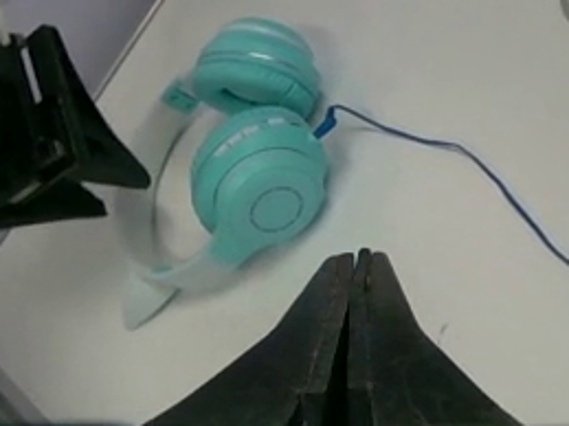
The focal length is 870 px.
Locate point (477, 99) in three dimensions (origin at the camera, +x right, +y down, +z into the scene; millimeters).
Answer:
(119, -69, 521)

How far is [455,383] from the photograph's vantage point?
89 mm

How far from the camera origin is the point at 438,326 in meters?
0.473

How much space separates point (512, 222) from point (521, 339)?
2.64 inches

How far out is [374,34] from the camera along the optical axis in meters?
0.602

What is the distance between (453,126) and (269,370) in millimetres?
447

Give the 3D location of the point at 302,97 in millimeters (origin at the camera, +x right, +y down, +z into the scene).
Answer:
(12, -76, 572)

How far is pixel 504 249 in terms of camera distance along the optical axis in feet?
1.530

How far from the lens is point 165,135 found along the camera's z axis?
696 mm

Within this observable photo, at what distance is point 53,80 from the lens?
53.9cm

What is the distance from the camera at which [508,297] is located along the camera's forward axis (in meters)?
0.453

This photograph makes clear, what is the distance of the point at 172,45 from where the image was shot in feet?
2.454

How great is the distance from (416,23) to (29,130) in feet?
0.843

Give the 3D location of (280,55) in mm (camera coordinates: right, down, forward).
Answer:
(-2, -101, 560)

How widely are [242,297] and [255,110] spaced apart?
4.82 inches

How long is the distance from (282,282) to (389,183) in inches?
3.65

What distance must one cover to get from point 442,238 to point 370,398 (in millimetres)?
418

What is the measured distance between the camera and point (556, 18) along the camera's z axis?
1.673ft
